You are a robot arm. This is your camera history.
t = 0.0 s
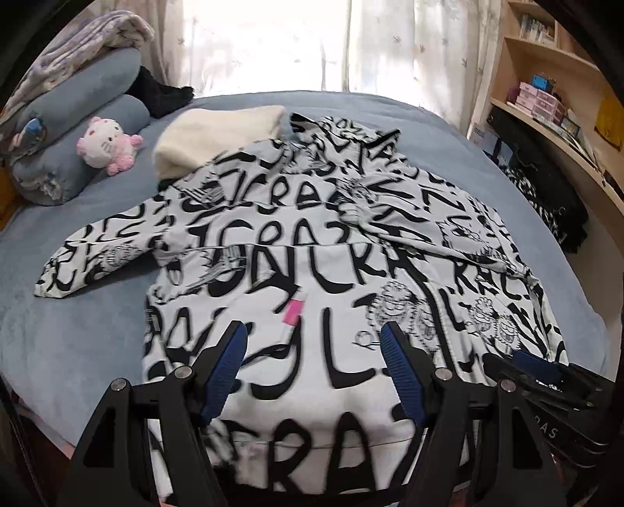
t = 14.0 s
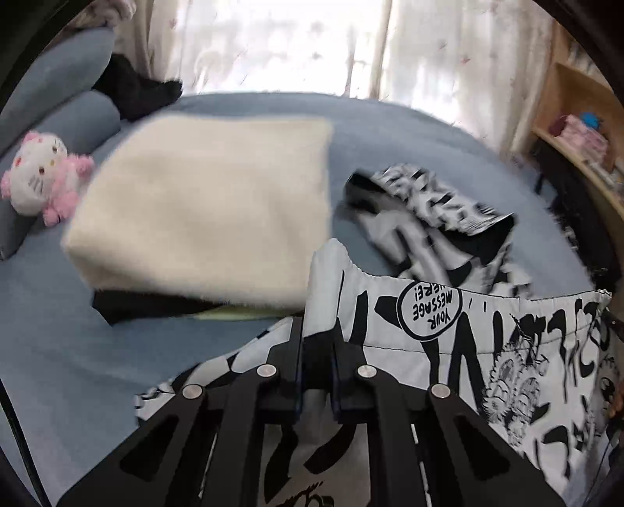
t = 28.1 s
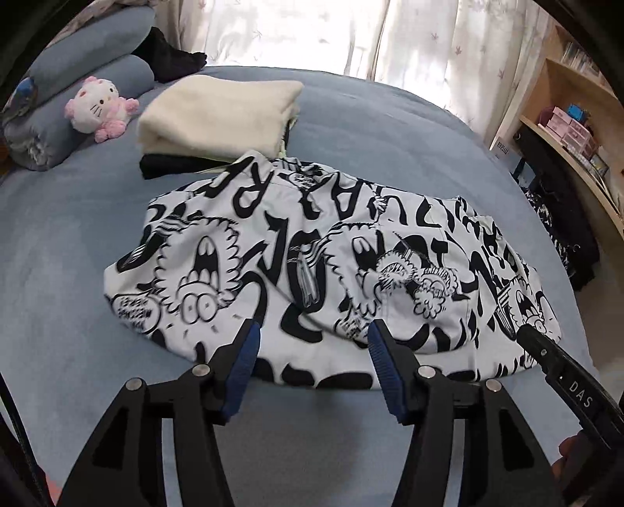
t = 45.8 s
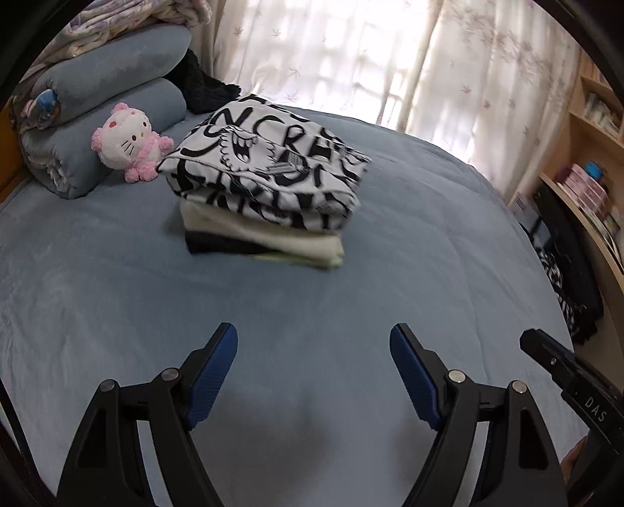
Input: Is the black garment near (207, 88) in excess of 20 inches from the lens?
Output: yes
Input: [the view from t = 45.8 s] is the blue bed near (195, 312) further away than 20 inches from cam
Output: no
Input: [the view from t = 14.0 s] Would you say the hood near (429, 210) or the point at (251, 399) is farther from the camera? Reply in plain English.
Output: Checking the hood near (429, 210) against the point at (251, 399), the farther from the camera turns out to be the hood near (429, 210).
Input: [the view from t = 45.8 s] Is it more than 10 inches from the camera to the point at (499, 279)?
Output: yes
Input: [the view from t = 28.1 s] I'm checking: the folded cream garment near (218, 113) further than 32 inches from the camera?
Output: no
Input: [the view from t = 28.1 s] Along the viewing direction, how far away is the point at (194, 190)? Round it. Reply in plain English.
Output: The point at (194, 190) has a depth from the camera of 11 inches.
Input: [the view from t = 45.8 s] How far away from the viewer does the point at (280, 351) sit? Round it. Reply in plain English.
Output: The camera is separated from the point at (280, 351) by 10 inches.
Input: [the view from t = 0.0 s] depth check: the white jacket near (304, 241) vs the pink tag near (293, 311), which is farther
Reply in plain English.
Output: Comparing how far the white jacket near (304, 241) and the pink tag near (293, 311) are from the camera, the farther is the white jacket.
